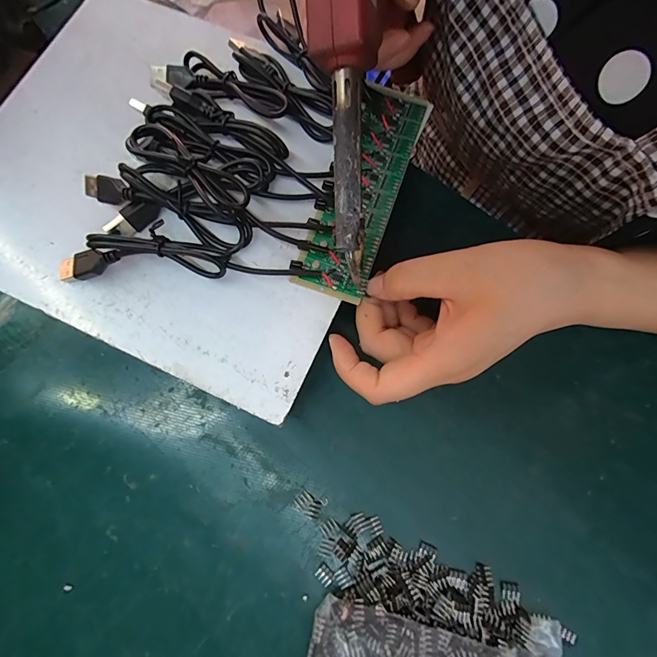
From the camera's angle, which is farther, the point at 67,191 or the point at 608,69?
the point at 67,191

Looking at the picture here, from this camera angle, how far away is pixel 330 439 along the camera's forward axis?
0.23 metres

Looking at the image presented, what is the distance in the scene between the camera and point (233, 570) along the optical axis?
21.0 centimetres

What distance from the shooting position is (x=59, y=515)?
0.716 feet

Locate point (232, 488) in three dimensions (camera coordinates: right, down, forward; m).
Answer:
(-0.056, 0.094, 0.221)

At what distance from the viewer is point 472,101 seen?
0.730ft

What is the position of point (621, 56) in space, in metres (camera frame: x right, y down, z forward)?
(0.127, -0.118, 0.164)

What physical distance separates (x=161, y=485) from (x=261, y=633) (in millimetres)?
97

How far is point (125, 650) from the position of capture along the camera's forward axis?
7.97 inches

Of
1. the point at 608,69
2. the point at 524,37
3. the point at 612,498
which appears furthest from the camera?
the point at 612,498

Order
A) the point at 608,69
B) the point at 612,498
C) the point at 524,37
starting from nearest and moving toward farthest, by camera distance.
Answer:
the point at 608,69, the point at 524,37, the point at 612,498

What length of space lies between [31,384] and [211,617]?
0.577ft

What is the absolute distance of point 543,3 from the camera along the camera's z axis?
0.18 m

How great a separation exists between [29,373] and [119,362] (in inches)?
2.24

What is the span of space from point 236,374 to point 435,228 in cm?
17.3

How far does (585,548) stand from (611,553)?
0.045 feet

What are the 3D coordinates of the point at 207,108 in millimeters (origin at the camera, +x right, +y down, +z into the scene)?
(-72, -130, 223)

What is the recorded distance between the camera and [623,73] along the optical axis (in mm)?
165

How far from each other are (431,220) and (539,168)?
7.4cm

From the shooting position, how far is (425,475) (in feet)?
0.72

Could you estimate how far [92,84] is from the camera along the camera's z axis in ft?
0.82

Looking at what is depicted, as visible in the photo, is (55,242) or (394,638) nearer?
(394,638)
